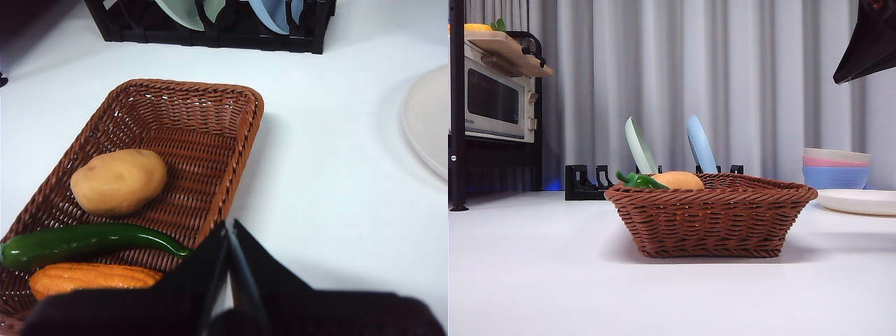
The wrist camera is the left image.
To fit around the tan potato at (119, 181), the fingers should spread 6.3 centimetres.
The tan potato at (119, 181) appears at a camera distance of 29.7 centimetres.
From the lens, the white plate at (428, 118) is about 36.5 centimetres away.
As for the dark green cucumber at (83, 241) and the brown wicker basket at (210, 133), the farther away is the brown wicker basket.
